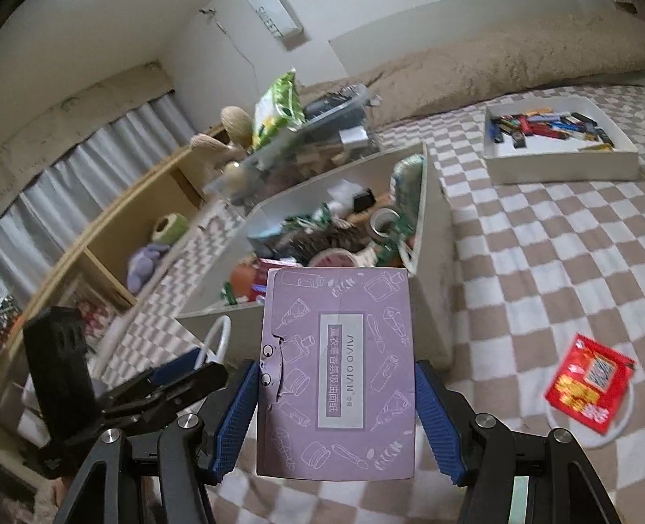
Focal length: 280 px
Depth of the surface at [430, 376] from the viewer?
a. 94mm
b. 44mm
a. 94mm
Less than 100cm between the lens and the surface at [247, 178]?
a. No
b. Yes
b. Yes
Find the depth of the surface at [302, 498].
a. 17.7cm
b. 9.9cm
a. 17.7cm
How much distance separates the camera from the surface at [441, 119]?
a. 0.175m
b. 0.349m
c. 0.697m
c. 0.697m
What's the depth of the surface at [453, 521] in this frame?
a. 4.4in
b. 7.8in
a. 4.4in
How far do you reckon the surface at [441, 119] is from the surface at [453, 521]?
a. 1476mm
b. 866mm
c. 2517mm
b. 866mm
